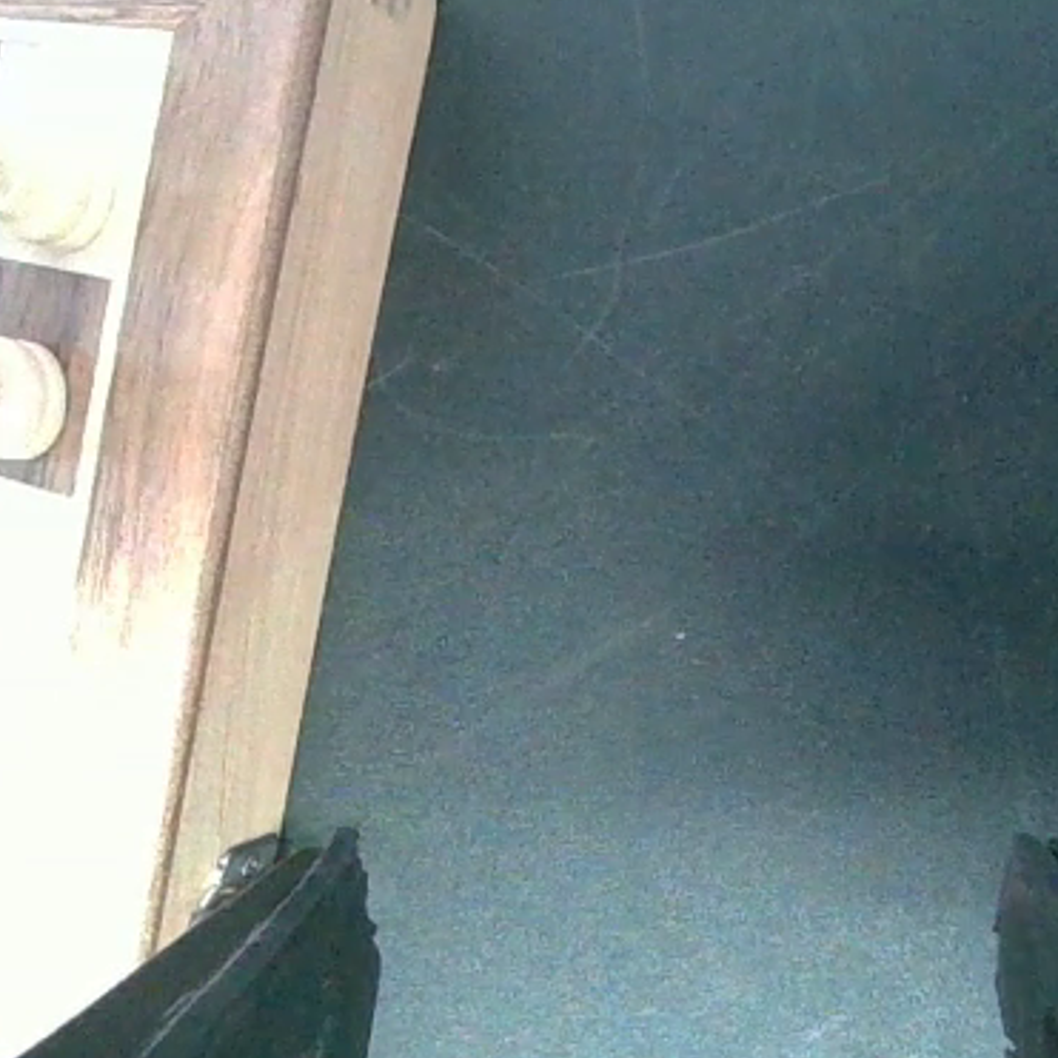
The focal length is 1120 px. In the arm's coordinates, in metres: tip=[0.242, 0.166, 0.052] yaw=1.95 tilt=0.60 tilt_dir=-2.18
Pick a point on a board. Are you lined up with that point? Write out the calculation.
Board: pixel (15, 762)
Going straight down, the gripper lands at: (815, 800)
Error right in the picture ≈ -0.109 m
Error up in the picture ≈ 0.002 m
Picture right, in the arm's axes = (cos(yaw), sin(yaw)) = (cos(1.95), sin(1.95)) = (-0.370, 0.929)
Picture up, in the arm's axes = (-sin(yaw), cos(yaw)) = (-0.929, -0.370)
Move = error right × picture right + error up × picture up = -0.109 × (-0.370, 0.929) + 0.002 × (-0.929, -0.370) = (0.038, -0.102) m
New position = tip + move = (0.242, 0.166) + (0.038, -0.102) = (0.280, 0.064) m
Distance to move = √(0.038² + (-0.102)²) = 0.109 m
Lined up (within 0.02 m)? 0.109 ≥ 0.02, so no
